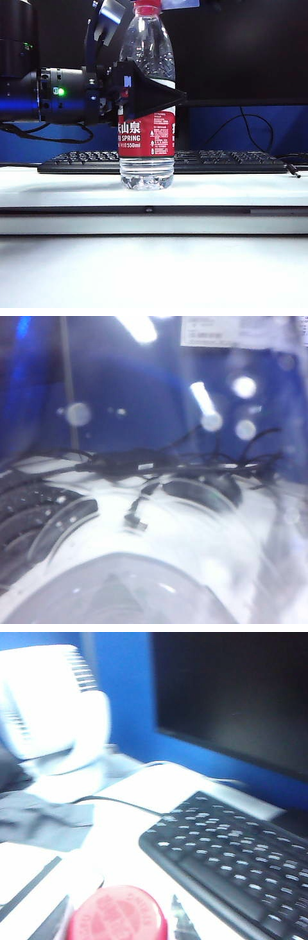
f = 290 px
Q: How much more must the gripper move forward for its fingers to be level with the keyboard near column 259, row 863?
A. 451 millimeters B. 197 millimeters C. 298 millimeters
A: B.
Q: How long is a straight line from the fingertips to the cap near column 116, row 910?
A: 10 millimeters.
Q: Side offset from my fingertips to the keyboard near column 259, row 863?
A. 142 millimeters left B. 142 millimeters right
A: B.
